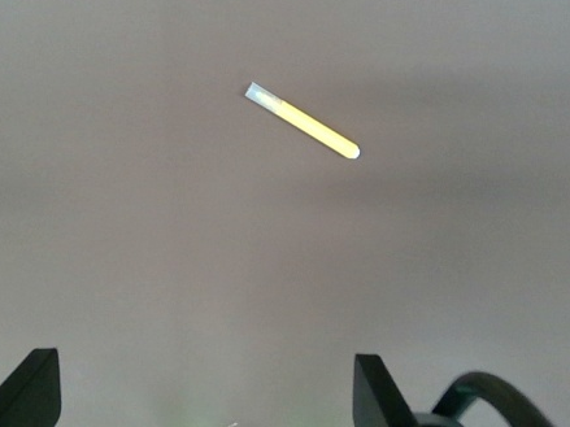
### Quick one: depth of point 394,418?
A: 74 mm B: 119 mm C: 46 mm D: 28 mm
B

### Quick one: depth of point 123,31?
A: 249 mm B: 137 mm C: 453 mm D: 825 mm
C

### Quick one: depth of point 26,382?
A: 38 mm B: 223 mm C: 68 mm D: 124 mm
D

### Quick one: depth of point 9,101?
A: 990 mm B: 2092 mm C: 469 mm
C

### Quick one: depth of point 212,414?
A: 670 mm B: 1167 mm
A

